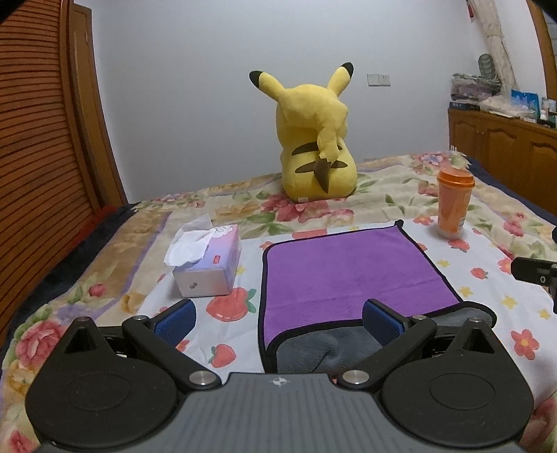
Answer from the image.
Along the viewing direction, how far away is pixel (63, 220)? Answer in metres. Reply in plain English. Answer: About 0.575 meters.
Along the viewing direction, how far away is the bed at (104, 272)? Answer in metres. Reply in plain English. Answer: About 0.507 meters.
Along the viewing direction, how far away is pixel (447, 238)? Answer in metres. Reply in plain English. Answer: About 0.452 meters.
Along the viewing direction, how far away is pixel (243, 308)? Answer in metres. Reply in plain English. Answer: About 0.375 meters.
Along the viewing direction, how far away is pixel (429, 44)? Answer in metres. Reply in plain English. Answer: About 1.242 meters.
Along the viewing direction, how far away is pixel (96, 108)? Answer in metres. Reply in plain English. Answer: About 1.292 meters.
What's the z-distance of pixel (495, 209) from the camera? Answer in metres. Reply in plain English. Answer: About 0.556 meters.
